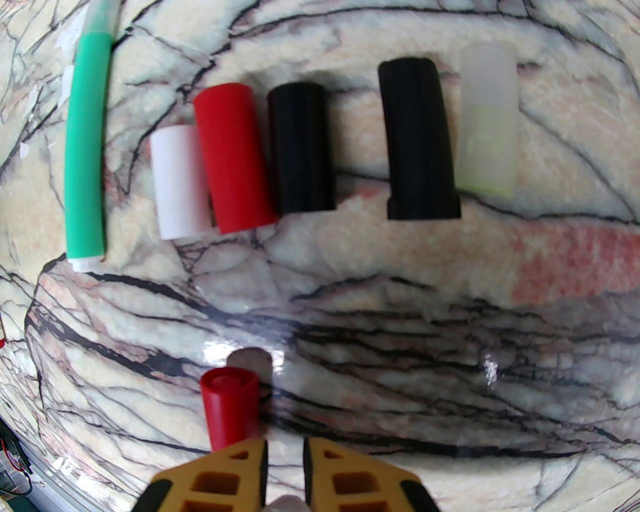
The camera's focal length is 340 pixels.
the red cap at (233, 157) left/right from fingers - Left by 0.6 in.
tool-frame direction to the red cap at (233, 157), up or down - Up.
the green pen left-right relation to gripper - Left.
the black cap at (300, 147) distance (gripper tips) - 3.0 in.
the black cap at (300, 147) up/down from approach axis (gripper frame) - Up by 2.9 in.
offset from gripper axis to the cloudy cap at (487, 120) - Right by 1.7 in and up by 3.3 in.
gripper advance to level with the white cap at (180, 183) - 1.1 in.
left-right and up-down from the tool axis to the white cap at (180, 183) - Left by 1.2 in and up by 2.5 in.
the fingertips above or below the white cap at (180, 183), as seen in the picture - Below.
